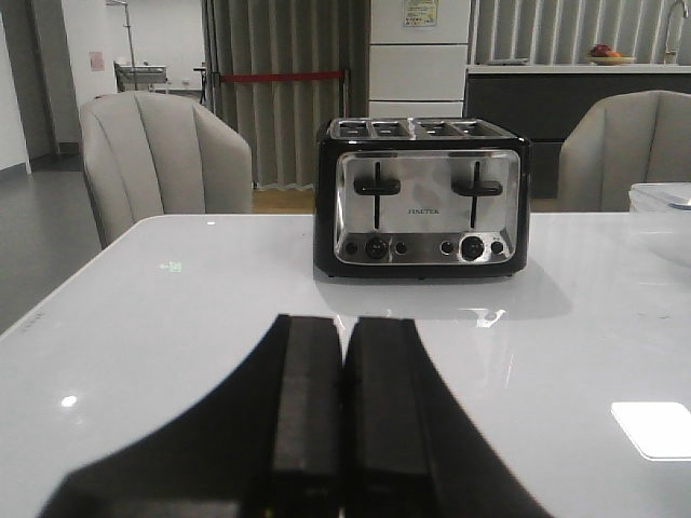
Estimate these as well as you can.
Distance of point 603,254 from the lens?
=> By my estimate, point 603,254 is 74.2 cm from the camera.
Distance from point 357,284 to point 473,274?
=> Measured point to point, point 473,274 and point 357,284 are 14.0 cm apart.
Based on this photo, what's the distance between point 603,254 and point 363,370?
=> Point 603,254 and point 363,370 sit about 73.8 cm from each other.
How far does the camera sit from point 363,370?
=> The camera is separated from point 363,370 by 9.4 cm.
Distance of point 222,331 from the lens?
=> Point 222,331 is at a depth of 53.6 cm.
